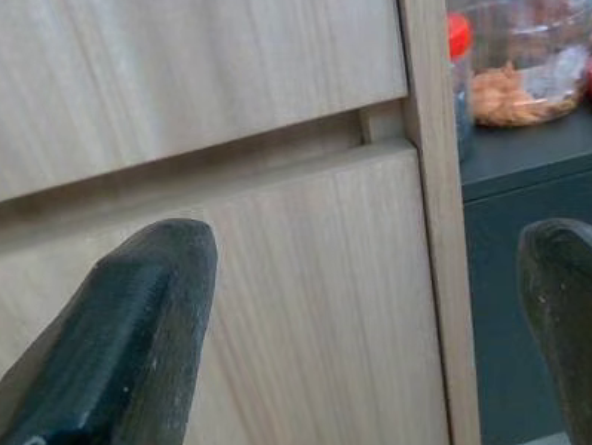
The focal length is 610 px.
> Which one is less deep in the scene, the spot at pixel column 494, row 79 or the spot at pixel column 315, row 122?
The spot at pixel column 315, row 122.
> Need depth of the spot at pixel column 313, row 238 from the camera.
10.6 in.
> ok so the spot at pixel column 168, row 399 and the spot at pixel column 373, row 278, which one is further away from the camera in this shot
The spot at pixel column 373, row 278.
